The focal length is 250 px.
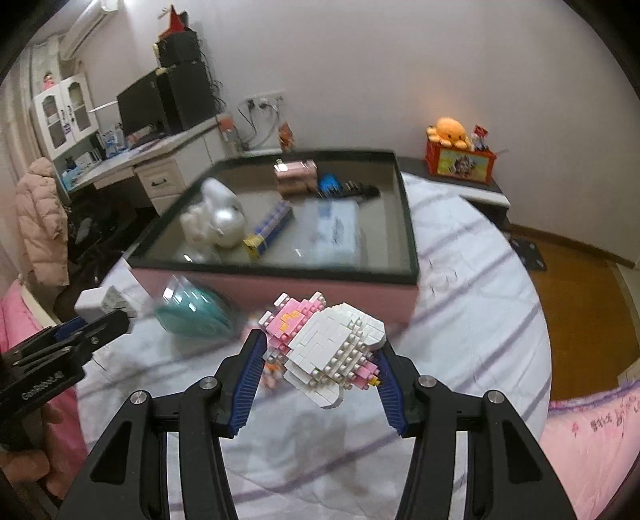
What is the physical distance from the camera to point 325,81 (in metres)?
0.952

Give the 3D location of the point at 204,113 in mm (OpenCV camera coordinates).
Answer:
(-592, -860, 1019)

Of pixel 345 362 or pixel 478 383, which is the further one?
pixel 478 383

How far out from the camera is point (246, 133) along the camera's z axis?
124.1cm

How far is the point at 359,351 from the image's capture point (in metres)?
0.093

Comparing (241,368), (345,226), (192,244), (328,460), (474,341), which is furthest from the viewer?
(192,244)

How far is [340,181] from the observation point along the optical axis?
338 millimetres

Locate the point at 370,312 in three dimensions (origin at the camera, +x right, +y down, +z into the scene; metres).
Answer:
(0.041, 0.028, 0.180)

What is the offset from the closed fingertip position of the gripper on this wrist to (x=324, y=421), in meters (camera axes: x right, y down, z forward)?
(0.005, 0.062, 0.015)

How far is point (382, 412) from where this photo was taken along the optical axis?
0.469 feet

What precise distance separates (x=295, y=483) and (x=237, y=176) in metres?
0.398

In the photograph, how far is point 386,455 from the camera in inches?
4.78

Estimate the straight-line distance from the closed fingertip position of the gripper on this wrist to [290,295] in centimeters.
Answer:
5.9

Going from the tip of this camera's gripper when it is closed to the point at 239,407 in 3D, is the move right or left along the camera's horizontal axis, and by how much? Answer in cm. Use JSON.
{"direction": "left", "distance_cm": 2.6}

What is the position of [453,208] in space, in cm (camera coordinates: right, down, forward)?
(18.5, -8.9, 28.5)

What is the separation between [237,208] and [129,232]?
2.260 metres

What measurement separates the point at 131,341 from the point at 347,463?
0.232 metres

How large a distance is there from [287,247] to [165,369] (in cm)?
17.5

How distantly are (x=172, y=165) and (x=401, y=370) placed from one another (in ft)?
3.857

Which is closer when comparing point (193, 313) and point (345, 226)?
point (193, 313)

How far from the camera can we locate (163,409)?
2.47 inches

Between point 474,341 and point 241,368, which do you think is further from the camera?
point 474,341

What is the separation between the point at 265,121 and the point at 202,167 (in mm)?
440

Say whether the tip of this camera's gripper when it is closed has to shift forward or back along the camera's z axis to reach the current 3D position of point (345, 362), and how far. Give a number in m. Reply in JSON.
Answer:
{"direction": "back", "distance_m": 0.040}

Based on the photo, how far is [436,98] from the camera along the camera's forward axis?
872mm

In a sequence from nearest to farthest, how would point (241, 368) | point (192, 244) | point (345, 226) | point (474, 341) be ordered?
point (241, 368) → point (474, 341) → point (345, 226) → point (192, 244)

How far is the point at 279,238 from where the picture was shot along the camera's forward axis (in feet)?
0.895
